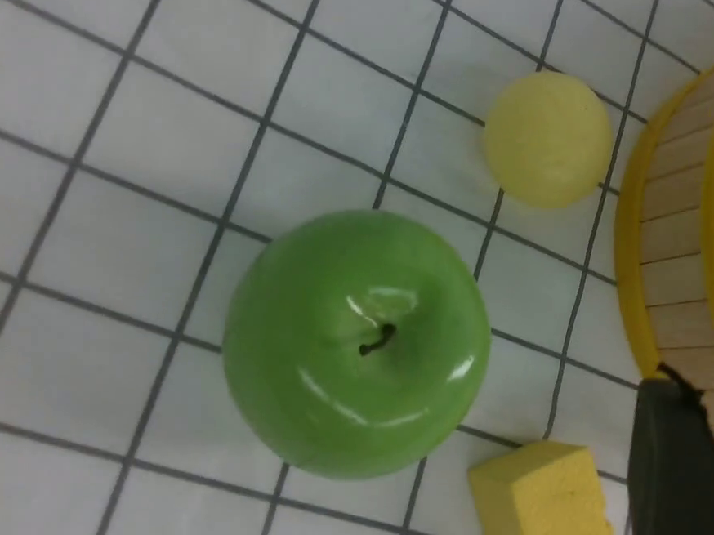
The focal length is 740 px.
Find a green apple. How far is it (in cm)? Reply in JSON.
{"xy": [359, 340], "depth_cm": 19.7}
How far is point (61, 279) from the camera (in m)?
0.228
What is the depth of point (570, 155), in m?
0.282
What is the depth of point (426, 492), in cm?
26.9
